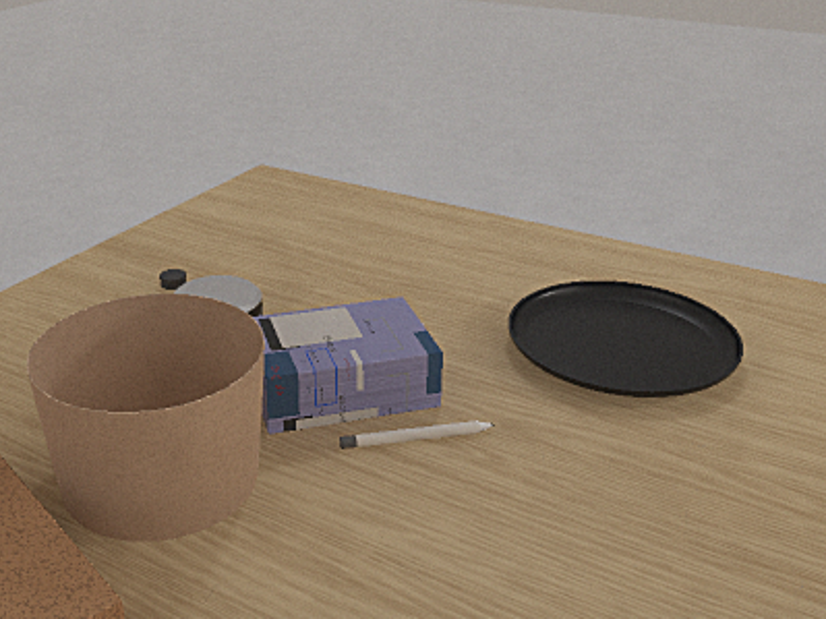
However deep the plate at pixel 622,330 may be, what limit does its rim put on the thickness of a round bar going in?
Roughly 7.7 inches
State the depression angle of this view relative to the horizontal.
Roughly 28°
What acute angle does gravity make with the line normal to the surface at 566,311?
Roughly 2°
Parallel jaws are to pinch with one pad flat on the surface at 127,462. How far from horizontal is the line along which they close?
Roughly 5°
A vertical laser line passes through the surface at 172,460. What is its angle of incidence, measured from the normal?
Roughly 85°
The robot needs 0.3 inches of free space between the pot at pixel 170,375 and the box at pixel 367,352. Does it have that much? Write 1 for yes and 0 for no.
1
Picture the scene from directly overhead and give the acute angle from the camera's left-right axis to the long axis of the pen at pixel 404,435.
Roughly 14°
